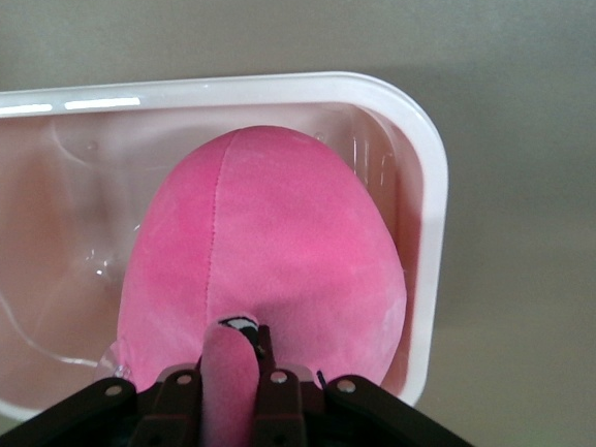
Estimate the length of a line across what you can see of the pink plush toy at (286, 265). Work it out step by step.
Physical size ≈ 14.6 cm
Endpoints: (119, 341), (383, 222)
Apparent size = √((383 − 119)² + (341 − 222)²) = 290 px
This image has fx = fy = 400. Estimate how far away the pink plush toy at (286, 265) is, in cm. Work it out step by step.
Distance from the camera = focal length × physical size ÷ apparent size = 400 × 14.6 ÷ 290 = 20.1 cm
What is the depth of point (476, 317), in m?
0.383
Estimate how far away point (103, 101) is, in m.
0.197
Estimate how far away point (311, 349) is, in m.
0.165
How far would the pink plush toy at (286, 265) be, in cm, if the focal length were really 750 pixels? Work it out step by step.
Distance from the camera = focal length × physical size ÷ apparent size = 750 × 14.6 ÷ 290 = 37.8 cm
